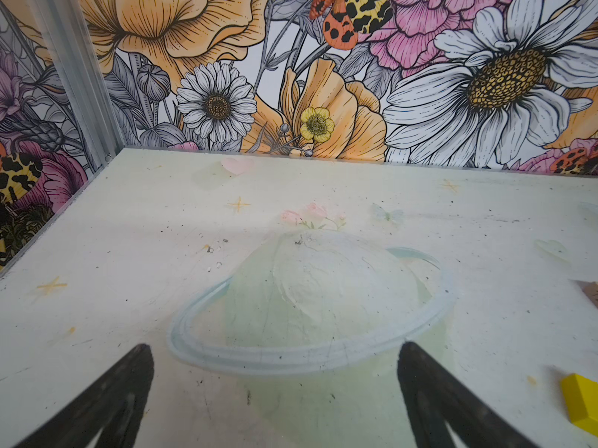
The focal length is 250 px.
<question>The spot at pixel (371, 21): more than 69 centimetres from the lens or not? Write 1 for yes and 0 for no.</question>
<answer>0</answer>
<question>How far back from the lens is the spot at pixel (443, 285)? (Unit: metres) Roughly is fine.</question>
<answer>0.27 metres</answer>
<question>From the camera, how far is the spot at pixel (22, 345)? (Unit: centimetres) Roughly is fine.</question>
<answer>17 centimetres</answer>
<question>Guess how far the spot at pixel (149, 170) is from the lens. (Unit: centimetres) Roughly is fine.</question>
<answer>35 centimetres</answer>
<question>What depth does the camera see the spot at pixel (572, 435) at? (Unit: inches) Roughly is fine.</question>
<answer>8 inches</answer>
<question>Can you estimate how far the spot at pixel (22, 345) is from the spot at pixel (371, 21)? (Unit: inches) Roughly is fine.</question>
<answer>19 inches</answer>
